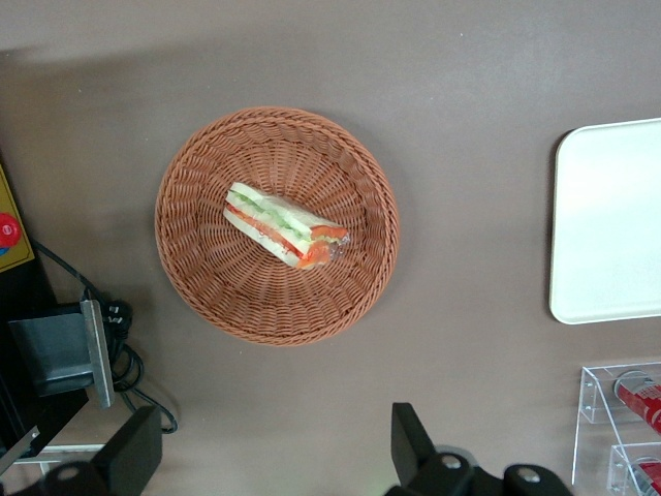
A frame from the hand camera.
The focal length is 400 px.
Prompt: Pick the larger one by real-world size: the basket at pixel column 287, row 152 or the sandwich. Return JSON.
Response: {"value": "basket"}

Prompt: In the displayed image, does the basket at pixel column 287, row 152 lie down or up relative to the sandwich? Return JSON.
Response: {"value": "up"}

